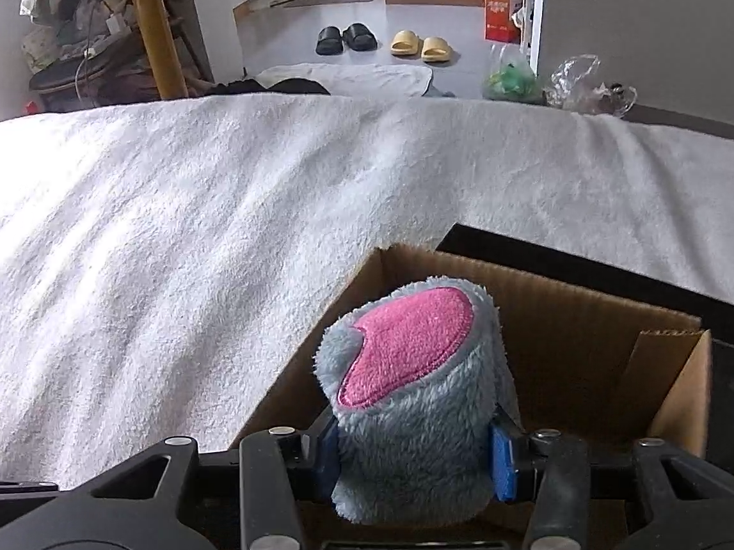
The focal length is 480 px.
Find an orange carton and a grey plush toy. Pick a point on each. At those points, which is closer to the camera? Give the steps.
Orange carton: pixel (500, 11), depth ≈ 166.3 cm
Grey plush toy: pixel (417, 398), depth ≈ 11.6 cm
Depths: 11.6 < 166.3
Closer to the camera: grey plush toy
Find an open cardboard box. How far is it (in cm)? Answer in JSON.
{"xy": [583, 314], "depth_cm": 19.1}
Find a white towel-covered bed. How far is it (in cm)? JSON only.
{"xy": [180, 231], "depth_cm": 38.8}
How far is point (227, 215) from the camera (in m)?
0.40
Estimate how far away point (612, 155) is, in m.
0.43
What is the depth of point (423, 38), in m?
1.79
